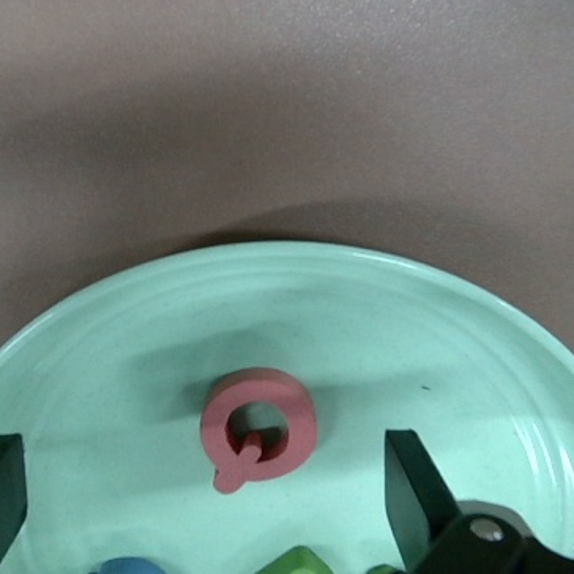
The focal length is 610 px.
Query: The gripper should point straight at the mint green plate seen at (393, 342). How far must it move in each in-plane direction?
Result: 5.2 centimetres right; 2.6 centimetres up
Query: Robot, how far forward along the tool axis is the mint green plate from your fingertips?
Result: 0.6 centimetres
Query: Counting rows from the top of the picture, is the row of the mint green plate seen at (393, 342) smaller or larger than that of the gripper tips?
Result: smaller
